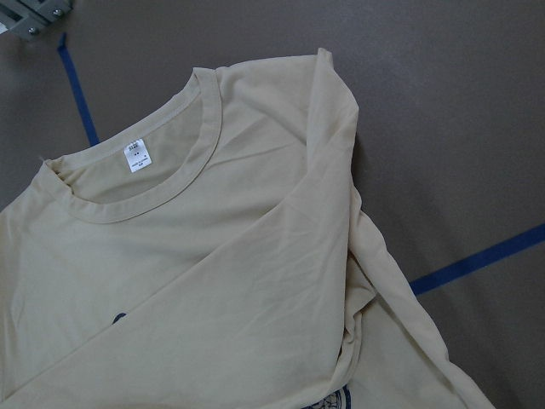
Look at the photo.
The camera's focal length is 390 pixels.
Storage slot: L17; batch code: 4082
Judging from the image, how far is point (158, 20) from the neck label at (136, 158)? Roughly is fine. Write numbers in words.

Thirteen centimetres.

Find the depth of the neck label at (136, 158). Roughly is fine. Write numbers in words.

Thirty-five centimetres.

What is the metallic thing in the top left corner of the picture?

Part of a grey metal gripper or bracket

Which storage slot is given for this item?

L17

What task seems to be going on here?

Folding a shirt

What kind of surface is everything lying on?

It is a plain, dark greyish-brown surface marked with strips of blue tape.

